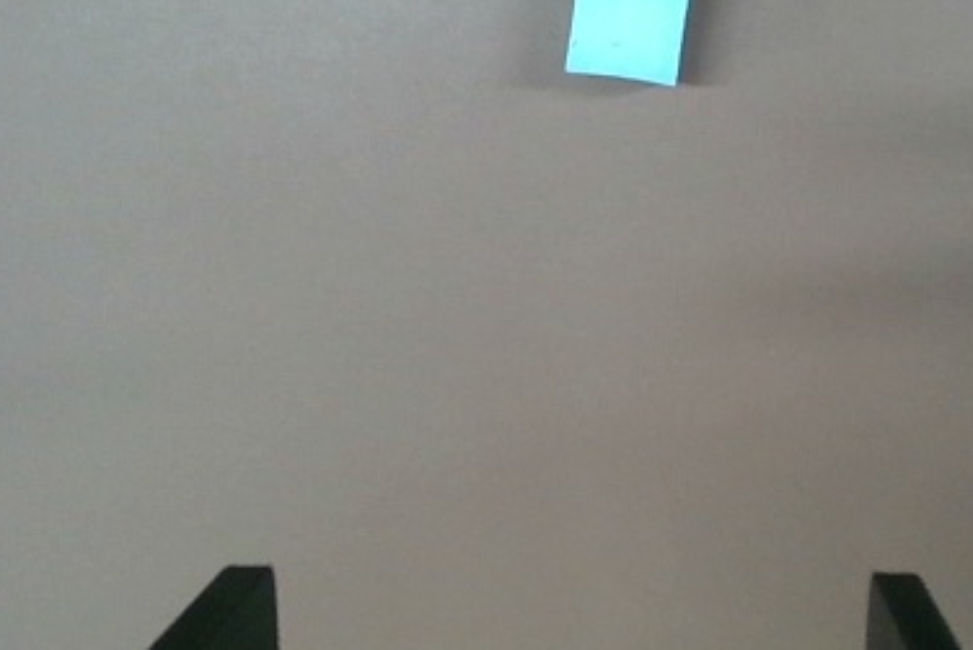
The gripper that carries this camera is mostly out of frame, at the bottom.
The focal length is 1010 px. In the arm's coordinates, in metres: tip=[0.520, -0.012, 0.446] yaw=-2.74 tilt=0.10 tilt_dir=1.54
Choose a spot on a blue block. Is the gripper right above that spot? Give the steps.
Blue block: pixel (632, 6)
Going straight down, the gripper lands at: (650, 224)
Gap right in the image ≈ -0.005 m
Gap up in the image ≈ 0.125 m
Image right, in the arm's axes = (cos(yaw), sin(yaw)) = (cos(-2.74), sin(-2.74)) = (-0.920, -0.391)
Image up, in the arm's axes = (-sin(yaw), cos(yaw)) = (0.391, -0.920)
Move = gap right * image right + gap up * image up = -0.005 * (-0.920, -0.391) + 0.125 * (0.391, -0.920) = (0.053, -0.113) m
Target = tip + move = (0.520, -0.012) + (0.053, -0.113) = (0.573, -0.125) m
Length of the move = sqrt(0.053^2 + (-0.113)^2) = 0.125 m
Lined up (within 0.02 m)? 0.125 >= 0.02, so no
